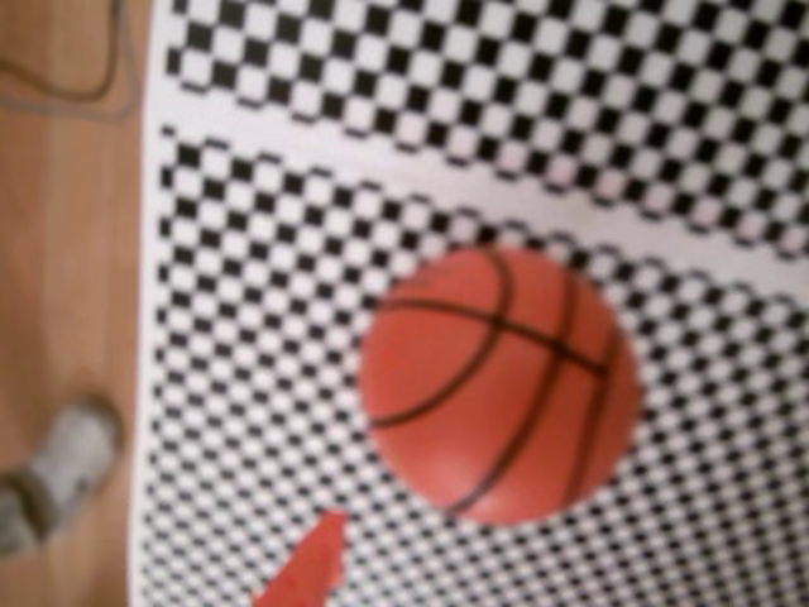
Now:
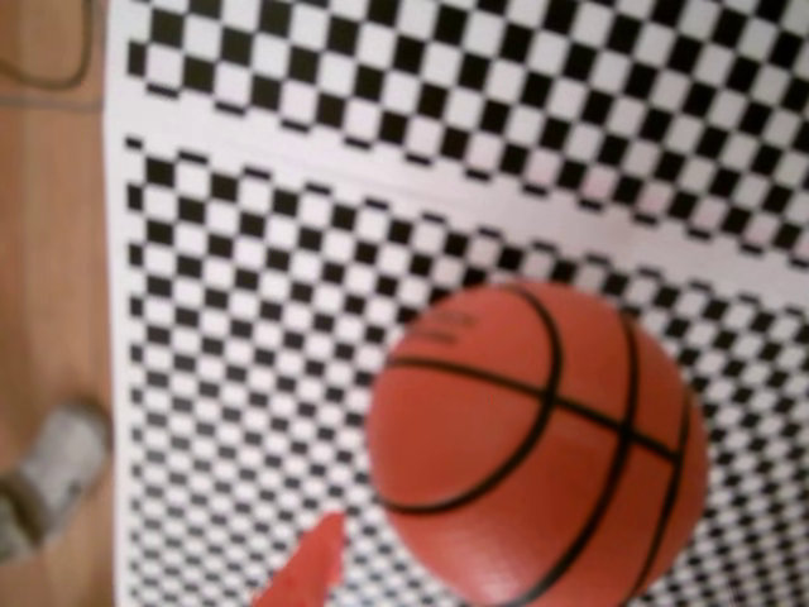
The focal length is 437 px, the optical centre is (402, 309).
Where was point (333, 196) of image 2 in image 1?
[334, 178]
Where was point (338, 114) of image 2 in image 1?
[339, 109]
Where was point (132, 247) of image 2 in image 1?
[162, 221]
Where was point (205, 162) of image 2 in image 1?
[227, 148]
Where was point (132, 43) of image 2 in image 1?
[170, 48]
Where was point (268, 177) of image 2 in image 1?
[279, 161]
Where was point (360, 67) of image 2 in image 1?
[358, 71]
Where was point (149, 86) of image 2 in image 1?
[183, 84]
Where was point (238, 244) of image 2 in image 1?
[252, 219]
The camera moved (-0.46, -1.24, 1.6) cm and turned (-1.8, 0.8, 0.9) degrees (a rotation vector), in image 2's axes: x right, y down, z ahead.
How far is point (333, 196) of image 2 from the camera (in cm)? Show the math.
Same point in image 1: (334, 178)
Lens distortion: small
With the camera's turn undone = (334, 178) rotated by (1.8, -0.8, -0.9) degrees = (325, 164)
Parallax in y = 164 − 196 = -32 px
Pixels from centre = 164 − 309 = -145 px
Depth = (focal length × move down − pixels from centre × move ahead) ÷ parallax = (437 × (-1.24) − (-145) × 1.6) ÷ (-32) = (-541.88 − (-232)) ÷ (-32) = -309.88 ÷ (-32) = 9.7 cm
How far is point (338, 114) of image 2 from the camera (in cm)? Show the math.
Same point in image 1: (339, 109)
Lens distortion: small
With the camera's turn undone = (339, 109) rotated by (1.8, -0.8, -0.9) degrees = (328, 93)
Parallax in y = 93 − 114 = -21 px
Pixels from centre = 93 − 309 = -216 px
Depth = (focal length × move down − pixels from centre × move ahead) ÷ parallax = (437 × (-1.24) − (-216) × 1.6) ÷ (-21) = (-541.88 − (-345.6)) ÷ (-21) = -196.28 ÷ (-21) = 9.3 cm
